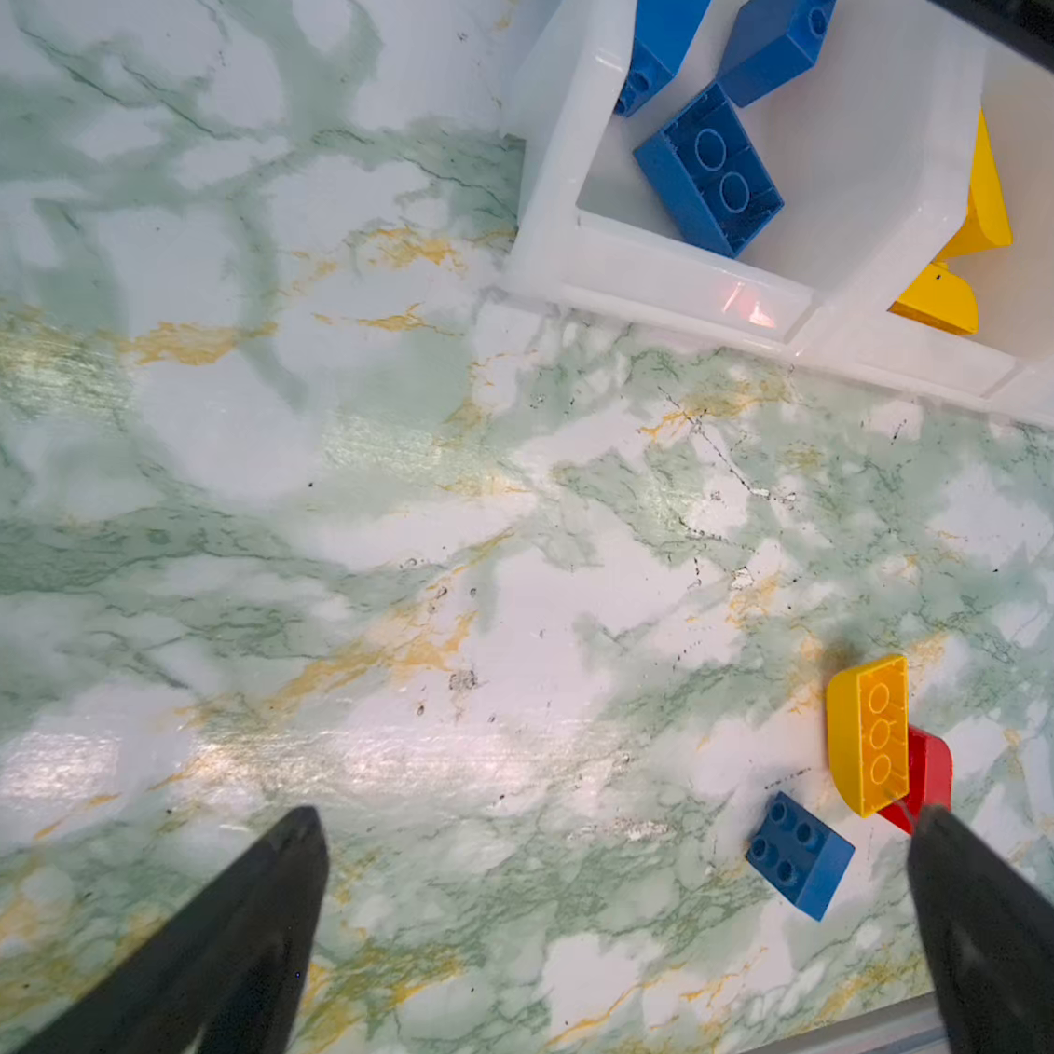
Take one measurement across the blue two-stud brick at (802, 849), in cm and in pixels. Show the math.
Actual span ~ 3.1 cm
Opposite edges: (775, 886), (823, 823)
Span in the image = sqrt((823 - 775)**2 + (886 - 823)**2) = 79 px
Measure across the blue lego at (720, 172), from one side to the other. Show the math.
Actual span ~ 3.9 cm
Opposite edges: (665, 206), (755, 151)
Span in the image = sqrt((755 - 665)**2 + (206 - 151)**2) = 105 px
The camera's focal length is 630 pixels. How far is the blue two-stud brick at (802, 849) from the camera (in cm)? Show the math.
Depth = focal length * actual span / span in the image = 630 * 3.1 / 79 = 24.7 cm
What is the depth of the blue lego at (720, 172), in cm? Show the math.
Depth = focal length * actual span / span in the image = 630 * 3.9 / 105 = 23.4 cm
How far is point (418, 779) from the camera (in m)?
0.212
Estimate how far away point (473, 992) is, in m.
0.225
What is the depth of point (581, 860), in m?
0.243
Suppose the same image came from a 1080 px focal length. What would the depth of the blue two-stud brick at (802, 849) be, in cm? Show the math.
Depth = focal length * actual span / span in the image = 1080 * 3.1 / 79 = 42.4 cm
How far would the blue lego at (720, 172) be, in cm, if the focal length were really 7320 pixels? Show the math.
Depth = focal length * actual span / span in the image = 7320 * 3.9 / 105 = 271.9 cm
